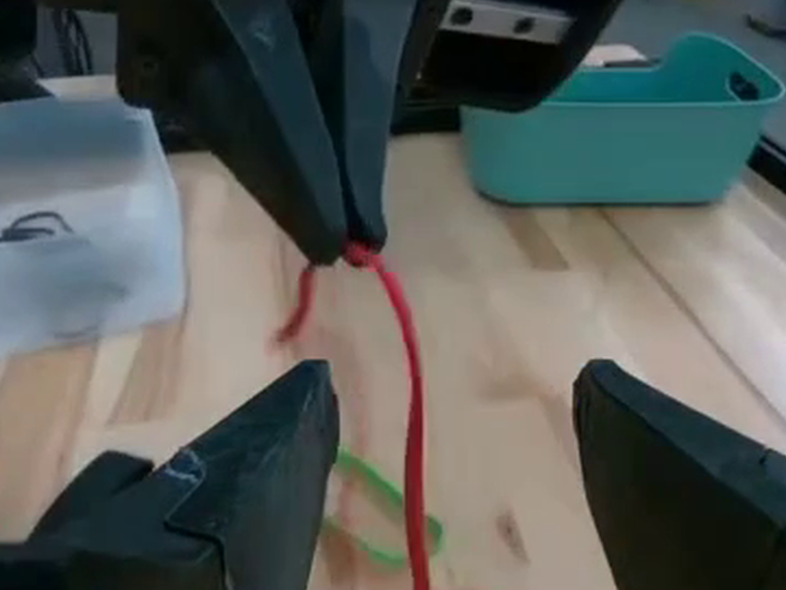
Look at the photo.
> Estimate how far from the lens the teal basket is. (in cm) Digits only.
43.5
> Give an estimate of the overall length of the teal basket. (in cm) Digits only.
19.8
